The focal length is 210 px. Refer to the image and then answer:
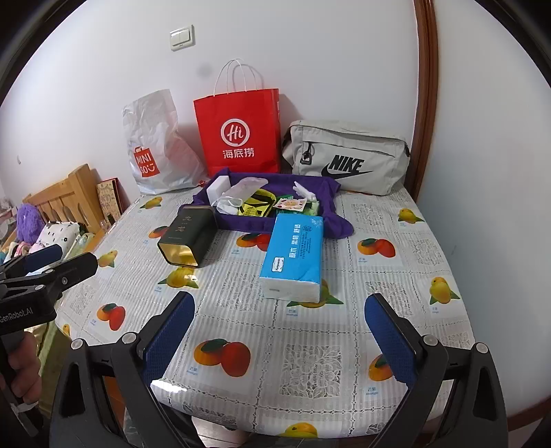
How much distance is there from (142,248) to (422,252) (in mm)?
641

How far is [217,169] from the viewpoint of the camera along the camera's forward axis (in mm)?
629

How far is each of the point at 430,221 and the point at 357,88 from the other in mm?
513

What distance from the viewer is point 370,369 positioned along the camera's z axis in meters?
0.23

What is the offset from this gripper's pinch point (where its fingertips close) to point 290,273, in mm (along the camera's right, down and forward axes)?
(14, 19, 167)

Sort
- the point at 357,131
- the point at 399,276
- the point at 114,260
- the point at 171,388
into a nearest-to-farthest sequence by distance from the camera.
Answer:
the point at 171,388 → the point at 399,276 → the point at 114,260 → the point at 357,131

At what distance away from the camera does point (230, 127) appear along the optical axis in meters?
0.53

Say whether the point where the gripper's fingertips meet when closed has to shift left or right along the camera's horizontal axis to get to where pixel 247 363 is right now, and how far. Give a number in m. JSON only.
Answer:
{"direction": "left", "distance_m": 0.046}

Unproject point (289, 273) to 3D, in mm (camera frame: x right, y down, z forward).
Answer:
(13, 54, 297)

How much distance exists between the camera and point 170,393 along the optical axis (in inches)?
7.99

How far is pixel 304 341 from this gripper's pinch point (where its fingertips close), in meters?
0.18

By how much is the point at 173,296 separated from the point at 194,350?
11.2 centimetres

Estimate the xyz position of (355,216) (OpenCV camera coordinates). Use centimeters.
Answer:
(17.9, -4.3, 48.1)

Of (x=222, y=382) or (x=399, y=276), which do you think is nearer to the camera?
(x=222, y=382)

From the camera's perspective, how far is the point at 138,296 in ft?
1.08

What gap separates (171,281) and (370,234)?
418mm

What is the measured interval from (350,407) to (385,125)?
0.77m

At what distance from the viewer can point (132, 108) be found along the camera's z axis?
0.39m

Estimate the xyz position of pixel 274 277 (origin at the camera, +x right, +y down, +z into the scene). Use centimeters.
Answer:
(-0.8, 6.0, 29.4)

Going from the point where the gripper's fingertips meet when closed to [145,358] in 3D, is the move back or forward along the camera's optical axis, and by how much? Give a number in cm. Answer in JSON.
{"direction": "back", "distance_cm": 7.2}

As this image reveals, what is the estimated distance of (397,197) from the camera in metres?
0.55

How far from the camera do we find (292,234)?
13.94 inches

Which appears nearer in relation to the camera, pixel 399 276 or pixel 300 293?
pixel 300 293

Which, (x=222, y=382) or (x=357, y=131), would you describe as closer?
(x=222, y=382)

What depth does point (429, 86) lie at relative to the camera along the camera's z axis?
43.4cm

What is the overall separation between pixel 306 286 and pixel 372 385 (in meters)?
0.17

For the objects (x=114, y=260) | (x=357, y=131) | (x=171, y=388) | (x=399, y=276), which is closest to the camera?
(x=171, y=388)
